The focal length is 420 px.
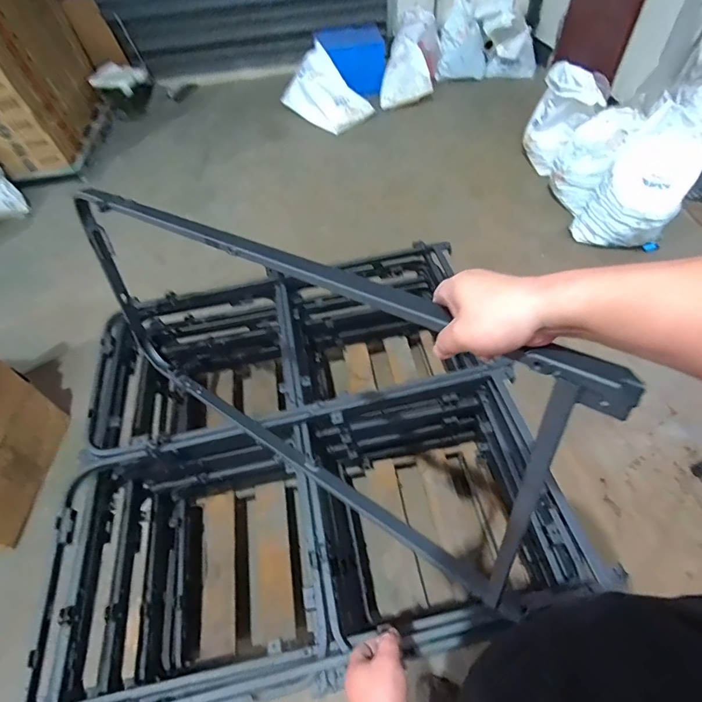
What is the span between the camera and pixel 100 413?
3.376 feet

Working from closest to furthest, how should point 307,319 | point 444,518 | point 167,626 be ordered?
point 167,626 → point 444,518 → point 307,319

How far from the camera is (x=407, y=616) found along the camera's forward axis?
3.627 ft

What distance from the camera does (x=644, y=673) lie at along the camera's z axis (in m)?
0.272

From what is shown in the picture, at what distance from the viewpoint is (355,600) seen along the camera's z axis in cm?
104.2

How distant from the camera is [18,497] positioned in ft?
4.691

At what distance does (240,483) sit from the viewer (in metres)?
1.308

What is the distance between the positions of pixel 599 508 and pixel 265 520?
105.8 cm

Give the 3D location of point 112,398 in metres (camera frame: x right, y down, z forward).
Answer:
(-0.622, 0.125, 1.088)

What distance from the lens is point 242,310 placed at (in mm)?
1377

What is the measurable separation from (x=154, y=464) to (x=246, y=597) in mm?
516

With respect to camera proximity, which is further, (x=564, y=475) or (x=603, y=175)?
(x=603, y=175)

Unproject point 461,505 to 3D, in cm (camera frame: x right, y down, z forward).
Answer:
(33.6, 47.2, 127.3)

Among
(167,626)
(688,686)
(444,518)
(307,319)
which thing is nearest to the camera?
(688,686)

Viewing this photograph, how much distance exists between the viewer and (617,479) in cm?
141.0

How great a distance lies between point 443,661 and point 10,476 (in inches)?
58.80

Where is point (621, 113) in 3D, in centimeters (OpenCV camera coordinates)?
(139.8, -123.0, 215.8)

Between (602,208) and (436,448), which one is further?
(602,208)

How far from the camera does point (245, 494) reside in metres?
1.341

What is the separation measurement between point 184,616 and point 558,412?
3.893 feet

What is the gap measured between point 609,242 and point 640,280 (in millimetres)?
2011

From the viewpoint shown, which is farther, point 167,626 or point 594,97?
point 594,97

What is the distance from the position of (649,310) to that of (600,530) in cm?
128.9
